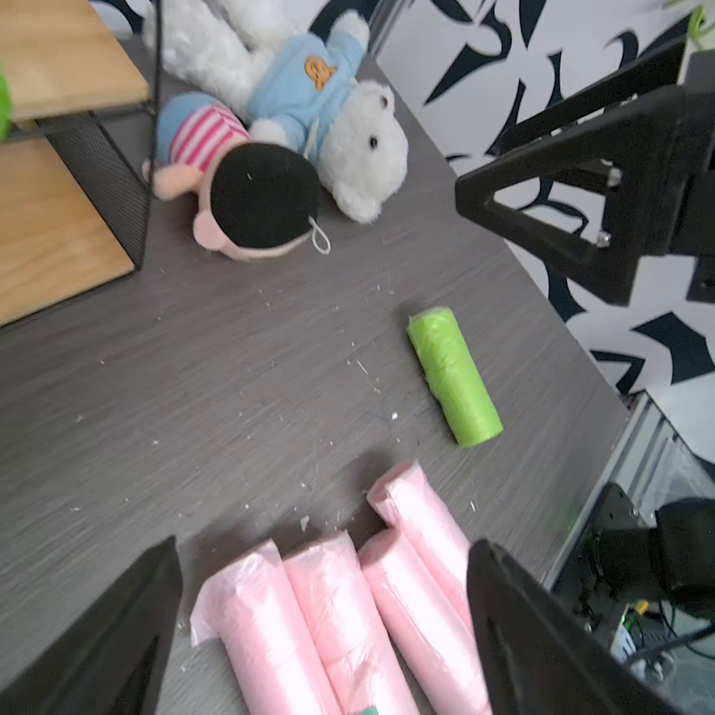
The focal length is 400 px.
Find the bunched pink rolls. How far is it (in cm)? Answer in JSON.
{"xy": [327, 619], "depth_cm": 26.5}
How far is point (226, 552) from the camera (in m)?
0.290
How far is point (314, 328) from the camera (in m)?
0.408
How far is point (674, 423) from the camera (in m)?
0.624
